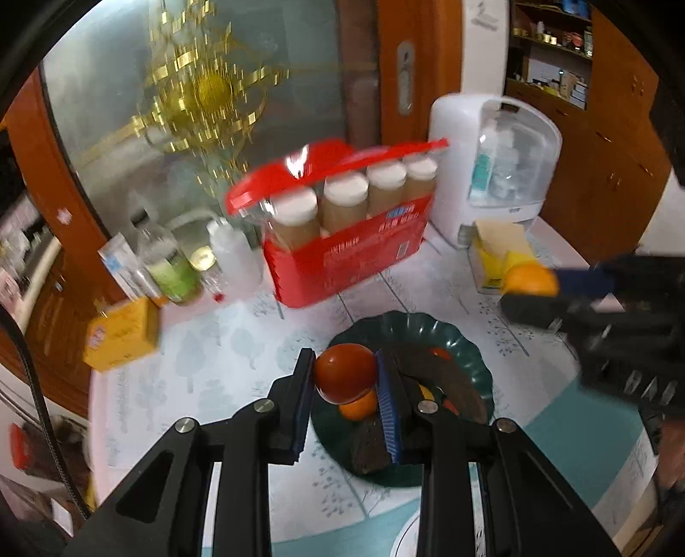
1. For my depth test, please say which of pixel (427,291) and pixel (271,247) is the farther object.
pixel (427,291)
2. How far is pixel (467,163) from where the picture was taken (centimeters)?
34.3 centimeters
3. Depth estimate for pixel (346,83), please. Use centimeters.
38.9 centimeters
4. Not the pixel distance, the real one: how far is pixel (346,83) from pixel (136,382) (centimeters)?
67.2 centimeters
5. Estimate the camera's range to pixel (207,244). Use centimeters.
43.9 centimeters
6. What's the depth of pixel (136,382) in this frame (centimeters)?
34.1 centimeters
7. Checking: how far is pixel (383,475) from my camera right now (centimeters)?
24.4 centimeters
